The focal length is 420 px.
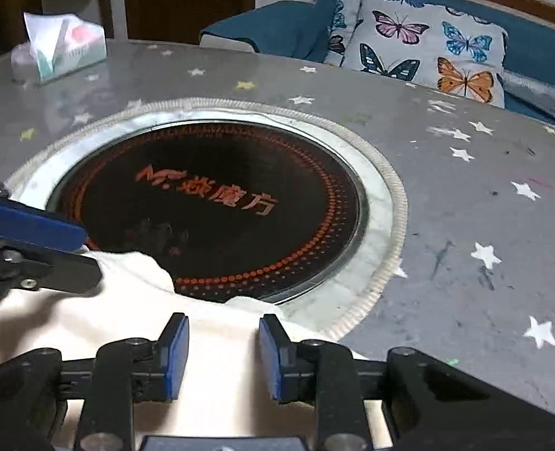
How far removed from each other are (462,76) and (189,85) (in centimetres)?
118.1

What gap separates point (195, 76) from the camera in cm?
50.0

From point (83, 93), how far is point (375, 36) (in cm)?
123.8

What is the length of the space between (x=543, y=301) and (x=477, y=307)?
0.06m

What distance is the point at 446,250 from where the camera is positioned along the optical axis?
26.6 cm

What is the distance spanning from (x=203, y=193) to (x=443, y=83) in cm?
127.6

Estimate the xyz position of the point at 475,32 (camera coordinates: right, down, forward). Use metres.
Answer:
(0.783, -0.727, 1.340)

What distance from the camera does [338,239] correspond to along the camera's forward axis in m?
0.28

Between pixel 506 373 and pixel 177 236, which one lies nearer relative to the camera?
pixel 506 373

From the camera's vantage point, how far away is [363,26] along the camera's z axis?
1437 millimetres

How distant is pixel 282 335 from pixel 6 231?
0.13 metres

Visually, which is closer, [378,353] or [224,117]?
[378,353]

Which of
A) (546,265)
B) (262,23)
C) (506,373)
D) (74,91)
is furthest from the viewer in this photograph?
(262,23)

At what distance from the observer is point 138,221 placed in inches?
10.89

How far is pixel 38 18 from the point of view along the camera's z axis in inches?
18.03

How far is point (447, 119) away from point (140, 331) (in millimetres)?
414

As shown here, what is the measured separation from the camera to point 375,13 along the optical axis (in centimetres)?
143.0

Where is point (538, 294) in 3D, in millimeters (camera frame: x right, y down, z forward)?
(177, 45, 236)

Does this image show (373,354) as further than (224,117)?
No

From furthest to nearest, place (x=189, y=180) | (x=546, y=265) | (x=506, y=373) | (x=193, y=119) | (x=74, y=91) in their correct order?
(x=74, y=91), (x=193, y=119), (x=189, y=180), (x=546, y=265), (x=506, y=373)

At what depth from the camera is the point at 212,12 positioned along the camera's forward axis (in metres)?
2.16

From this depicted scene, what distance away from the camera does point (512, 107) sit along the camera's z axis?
139.4 cm

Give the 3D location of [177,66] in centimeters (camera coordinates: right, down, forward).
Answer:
(-13.5, -22.2, 53.4)
